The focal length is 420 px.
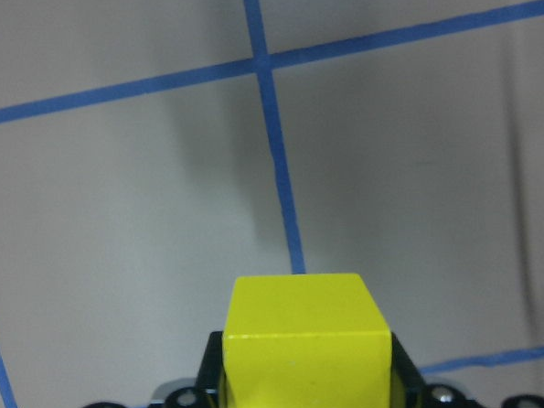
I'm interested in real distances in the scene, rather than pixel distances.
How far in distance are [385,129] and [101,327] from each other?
249 mm

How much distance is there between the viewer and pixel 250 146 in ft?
0.949

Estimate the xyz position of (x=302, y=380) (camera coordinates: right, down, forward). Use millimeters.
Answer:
(9, 52, 127)

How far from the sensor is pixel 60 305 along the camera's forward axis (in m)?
0.311

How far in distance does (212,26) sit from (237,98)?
48 mm

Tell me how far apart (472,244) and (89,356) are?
0.292m

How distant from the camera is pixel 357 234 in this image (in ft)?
0.984

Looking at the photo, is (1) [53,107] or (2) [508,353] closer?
(1) [53,107]

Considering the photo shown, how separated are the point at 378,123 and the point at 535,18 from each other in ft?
0.388

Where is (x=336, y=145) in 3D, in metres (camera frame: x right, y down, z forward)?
(0.044, -0.040, 0.289)

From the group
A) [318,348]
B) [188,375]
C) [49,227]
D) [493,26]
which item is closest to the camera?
[318,348]

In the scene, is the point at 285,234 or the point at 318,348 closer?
the point at 318,348

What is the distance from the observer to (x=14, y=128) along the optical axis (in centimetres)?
28.8

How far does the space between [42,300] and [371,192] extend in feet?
0.824

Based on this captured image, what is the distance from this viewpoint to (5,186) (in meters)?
0.295

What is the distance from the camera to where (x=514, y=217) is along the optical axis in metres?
0.297

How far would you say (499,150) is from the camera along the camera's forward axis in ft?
0.946

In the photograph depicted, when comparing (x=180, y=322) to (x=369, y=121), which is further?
(x=180, y=322)

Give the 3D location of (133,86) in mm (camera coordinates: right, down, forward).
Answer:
(-93, -79, 283)

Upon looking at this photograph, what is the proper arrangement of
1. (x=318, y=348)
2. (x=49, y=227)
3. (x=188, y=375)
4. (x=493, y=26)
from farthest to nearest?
1. (x=188, y=375)
2. (x=49, y=227)
3. (x=493, y=26)
4. (x=318, y=348)

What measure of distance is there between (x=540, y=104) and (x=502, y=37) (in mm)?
52

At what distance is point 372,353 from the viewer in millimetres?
126

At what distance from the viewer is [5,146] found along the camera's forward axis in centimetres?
29.0
